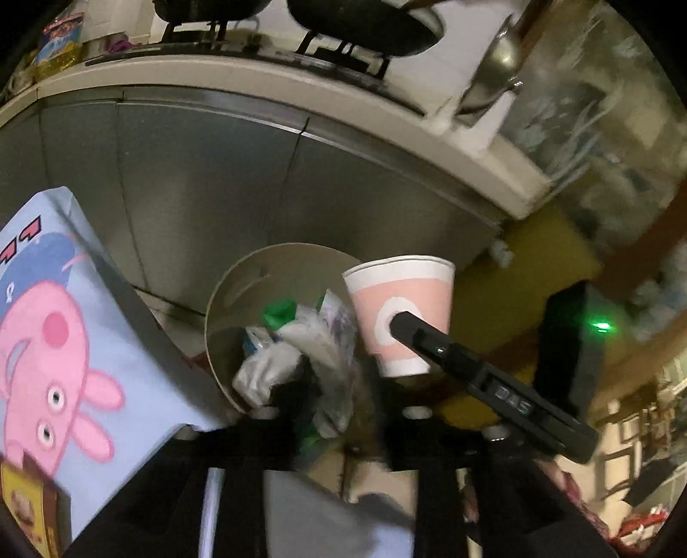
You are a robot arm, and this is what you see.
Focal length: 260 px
How far back from the lens is point <173, 217>? Report lengths in cm. Return JSON. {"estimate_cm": 45.3}
Please compute the straight-line distance between point <195, 386> and point <187, 190>. Report lengths in cm. Return JSON. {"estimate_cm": 39.1}
Please tell me the depth of point <195, 386> as seen from the camera. Report lengths in cm. Return JSON. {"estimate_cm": 17.2}
